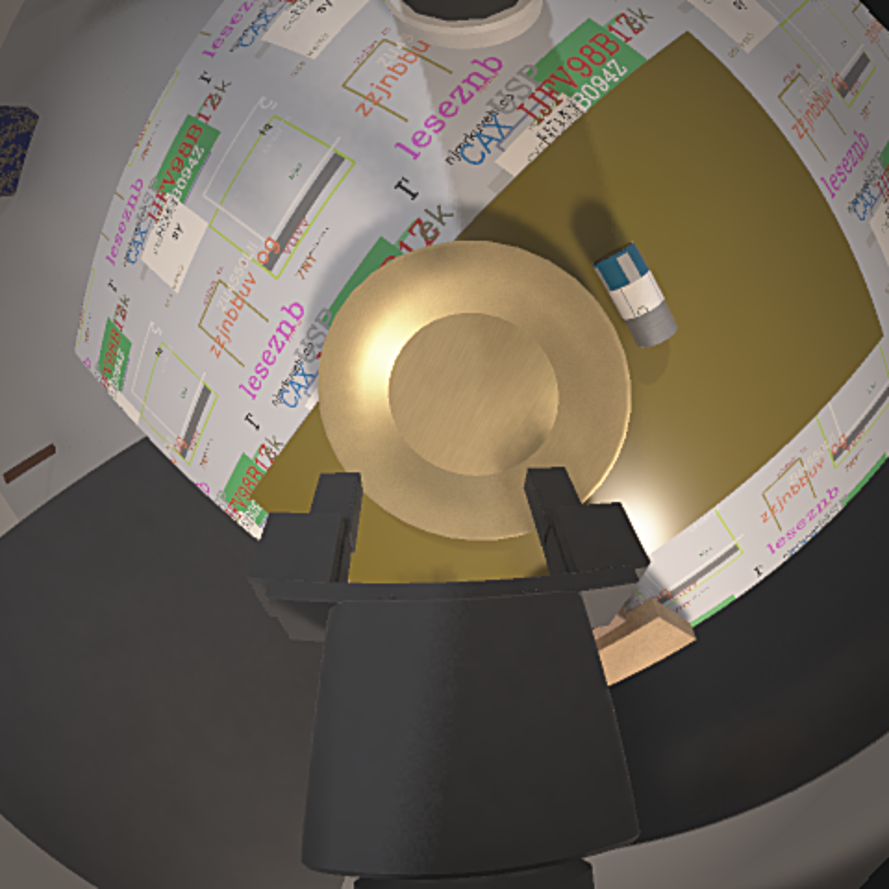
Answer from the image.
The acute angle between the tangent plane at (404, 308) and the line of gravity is 65 degrees.
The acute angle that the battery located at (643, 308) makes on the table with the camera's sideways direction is 55 degrees.
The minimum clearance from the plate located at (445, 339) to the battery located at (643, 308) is 0.9 centimetres.
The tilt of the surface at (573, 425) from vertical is 65 degrees.
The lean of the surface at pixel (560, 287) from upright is 64 degrees.
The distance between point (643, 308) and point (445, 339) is 10.9 centimetres.
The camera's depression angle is 63 degrees.
